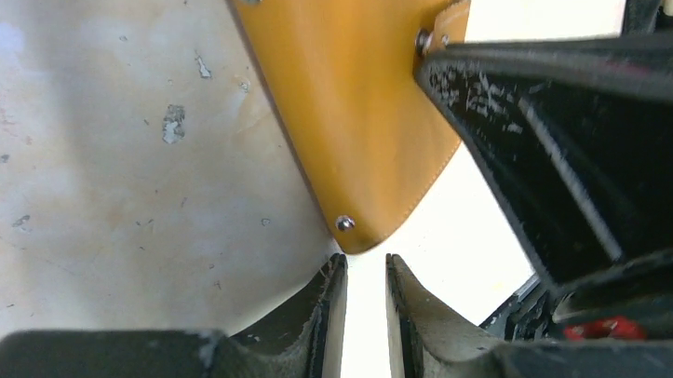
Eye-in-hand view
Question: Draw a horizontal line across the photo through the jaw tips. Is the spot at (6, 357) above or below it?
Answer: Below.

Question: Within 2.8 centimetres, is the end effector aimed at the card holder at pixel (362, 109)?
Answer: No.

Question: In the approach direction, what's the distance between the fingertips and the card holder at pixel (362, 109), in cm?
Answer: 1.6

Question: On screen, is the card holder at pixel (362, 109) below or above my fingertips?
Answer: Above.

